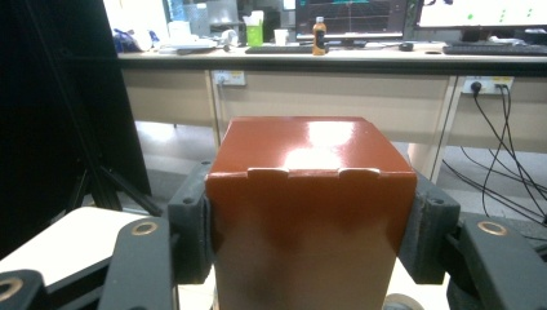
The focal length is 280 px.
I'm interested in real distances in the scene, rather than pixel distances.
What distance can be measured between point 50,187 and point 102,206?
0.25m

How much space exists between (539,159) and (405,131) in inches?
26.31

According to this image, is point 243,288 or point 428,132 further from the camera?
point 428,132

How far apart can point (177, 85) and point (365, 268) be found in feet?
5.48

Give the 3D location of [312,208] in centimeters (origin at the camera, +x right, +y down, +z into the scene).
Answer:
(1.1, 1.4, 7.7)

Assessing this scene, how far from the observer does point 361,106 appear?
55.28 inches

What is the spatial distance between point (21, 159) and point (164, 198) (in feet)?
2.21

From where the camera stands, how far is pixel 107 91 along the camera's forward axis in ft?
3.81

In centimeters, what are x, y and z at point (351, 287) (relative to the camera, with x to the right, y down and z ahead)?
(2.5, 4.2, 8.9)

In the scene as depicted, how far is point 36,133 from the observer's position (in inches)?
43.56

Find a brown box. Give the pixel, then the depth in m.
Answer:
(310, 213), 0.077 m

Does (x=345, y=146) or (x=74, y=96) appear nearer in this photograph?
(x=345, y=146)

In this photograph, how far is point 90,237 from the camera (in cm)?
44.2

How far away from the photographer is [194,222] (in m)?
0.07

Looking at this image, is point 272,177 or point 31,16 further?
point 31,16

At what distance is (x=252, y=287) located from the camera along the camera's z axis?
88 mm

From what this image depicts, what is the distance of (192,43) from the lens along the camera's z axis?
5.244ft

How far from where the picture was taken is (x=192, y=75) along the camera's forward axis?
1535 mm
